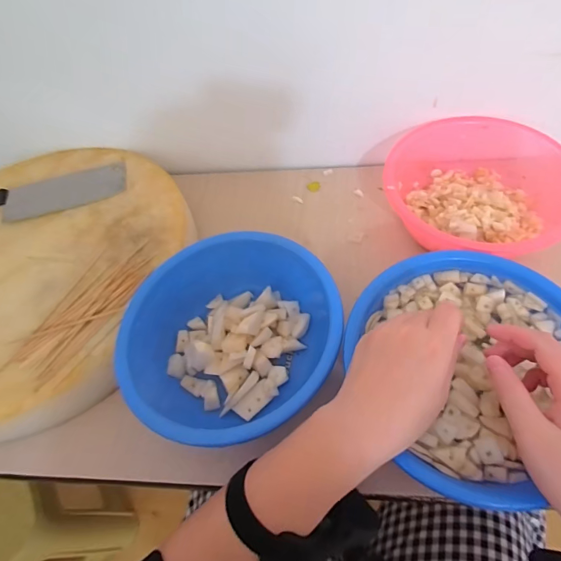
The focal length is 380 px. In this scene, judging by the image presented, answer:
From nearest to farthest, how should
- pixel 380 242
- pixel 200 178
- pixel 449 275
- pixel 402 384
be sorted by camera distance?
1. pixel 402 384
2. pixel 449 275
3. pixel 380 242
4. pixel 200 178

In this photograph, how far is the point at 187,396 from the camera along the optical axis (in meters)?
0.419

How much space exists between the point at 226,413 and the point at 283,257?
177 millimetres

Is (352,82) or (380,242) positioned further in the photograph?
(352,82)

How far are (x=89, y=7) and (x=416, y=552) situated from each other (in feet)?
3.800

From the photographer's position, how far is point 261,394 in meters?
0.413

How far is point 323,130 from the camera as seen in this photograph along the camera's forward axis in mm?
872

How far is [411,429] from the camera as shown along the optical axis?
26.2 cm

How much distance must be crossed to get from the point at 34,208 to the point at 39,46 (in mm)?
518

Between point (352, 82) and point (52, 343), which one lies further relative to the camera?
point (352, 82)

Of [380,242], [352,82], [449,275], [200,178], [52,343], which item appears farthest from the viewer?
[352,82]

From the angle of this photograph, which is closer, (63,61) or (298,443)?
(298,443)

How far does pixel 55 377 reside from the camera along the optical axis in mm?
412

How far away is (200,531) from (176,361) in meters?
0.172

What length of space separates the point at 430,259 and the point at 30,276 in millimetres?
485

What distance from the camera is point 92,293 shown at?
0.459 meters

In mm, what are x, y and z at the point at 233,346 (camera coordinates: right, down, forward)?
(-50, 71, 423)

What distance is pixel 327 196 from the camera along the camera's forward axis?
0.561 meters

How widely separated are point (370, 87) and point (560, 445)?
848mm

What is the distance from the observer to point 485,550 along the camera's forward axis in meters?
0.452

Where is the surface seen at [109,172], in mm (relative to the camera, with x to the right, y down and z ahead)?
(-251, -161, 568)

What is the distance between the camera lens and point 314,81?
83.6 centimetres

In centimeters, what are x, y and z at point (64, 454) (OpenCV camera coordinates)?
(-22.8, 18.5, 43.5)
